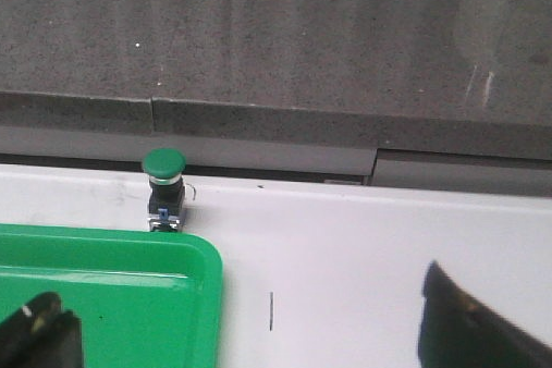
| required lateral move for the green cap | Left. |
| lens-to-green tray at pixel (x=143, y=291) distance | 45.1 cm. |
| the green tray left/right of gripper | Left. |
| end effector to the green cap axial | 34.3 cm. |
